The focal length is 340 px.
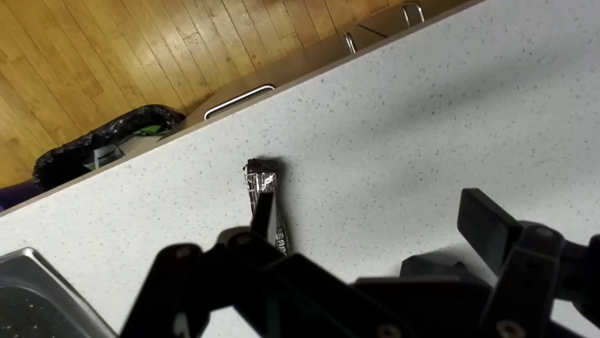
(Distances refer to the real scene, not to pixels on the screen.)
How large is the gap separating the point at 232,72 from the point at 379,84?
3.049ft

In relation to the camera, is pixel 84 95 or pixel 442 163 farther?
pixel 84 95

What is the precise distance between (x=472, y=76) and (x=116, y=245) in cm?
40.1

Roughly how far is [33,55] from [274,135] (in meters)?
1.257

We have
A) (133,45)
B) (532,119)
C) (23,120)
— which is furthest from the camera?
(23,120)

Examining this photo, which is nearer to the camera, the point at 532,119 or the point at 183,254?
the point at 183,254

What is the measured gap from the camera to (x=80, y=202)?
36.4 cm

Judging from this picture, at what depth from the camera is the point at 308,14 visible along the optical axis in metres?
1.064

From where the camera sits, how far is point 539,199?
0.342 meters

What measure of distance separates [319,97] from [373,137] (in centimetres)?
6.3

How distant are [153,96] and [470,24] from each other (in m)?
1.124

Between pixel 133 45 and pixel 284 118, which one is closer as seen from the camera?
pixel 284 118

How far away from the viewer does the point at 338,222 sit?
0.362 meters

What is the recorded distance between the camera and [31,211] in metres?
0.370

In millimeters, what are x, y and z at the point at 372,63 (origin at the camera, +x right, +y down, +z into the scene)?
(61, -92, 296)

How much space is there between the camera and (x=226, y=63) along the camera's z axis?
1136mm

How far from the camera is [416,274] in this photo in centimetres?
35.5

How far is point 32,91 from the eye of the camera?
1197 mm

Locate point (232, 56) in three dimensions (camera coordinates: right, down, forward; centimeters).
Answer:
(-22.8, -37.0, 112.6)

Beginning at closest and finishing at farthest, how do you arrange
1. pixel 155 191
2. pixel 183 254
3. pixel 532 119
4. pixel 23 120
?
pixel 183 254 → pixel 532 119 → pixel 155 191 → pixel 23 120

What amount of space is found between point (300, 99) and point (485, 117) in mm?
168

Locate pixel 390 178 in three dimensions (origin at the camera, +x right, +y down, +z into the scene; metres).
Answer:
(0.086, 0.008, 0.339)

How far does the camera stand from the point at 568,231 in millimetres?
356
